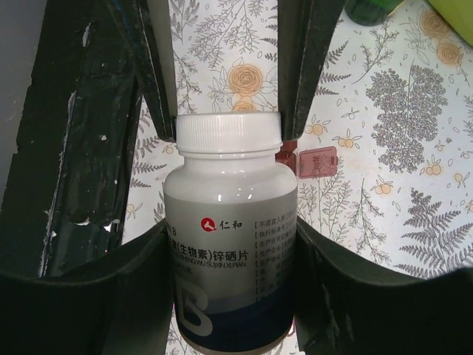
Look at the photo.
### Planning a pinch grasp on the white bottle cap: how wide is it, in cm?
1.2

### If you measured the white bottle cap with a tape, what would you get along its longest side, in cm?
3.5

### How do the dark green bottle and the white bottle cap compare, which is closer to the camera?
white bottle cap

